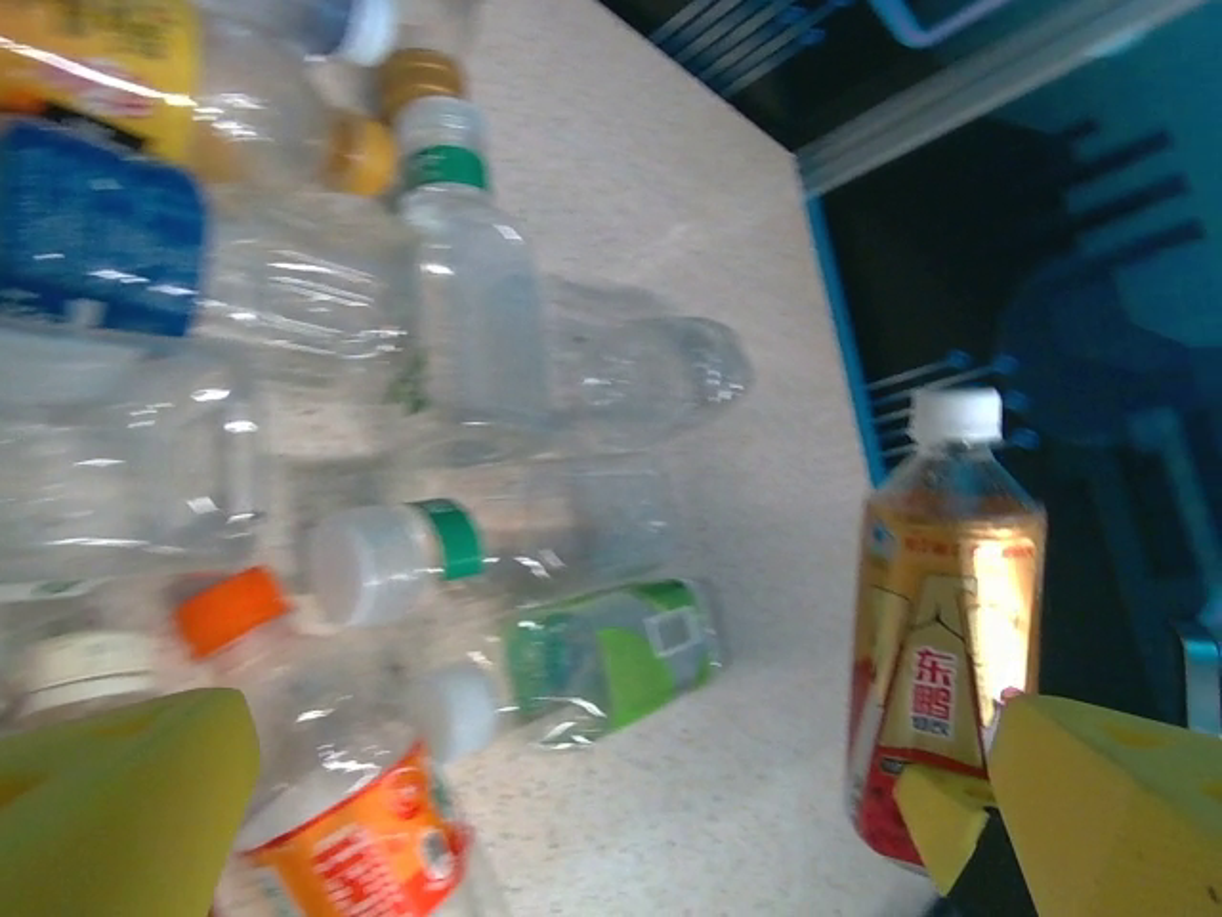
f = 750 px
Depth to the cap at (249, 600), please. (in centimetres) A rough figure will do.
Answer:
22
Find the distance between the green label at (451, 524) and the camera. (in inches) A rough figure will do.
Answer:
10
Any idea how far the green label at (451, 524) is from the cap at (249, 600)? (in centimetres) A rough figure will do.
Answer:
7
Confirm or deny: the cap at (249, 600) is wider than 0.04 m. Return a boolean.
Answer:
false
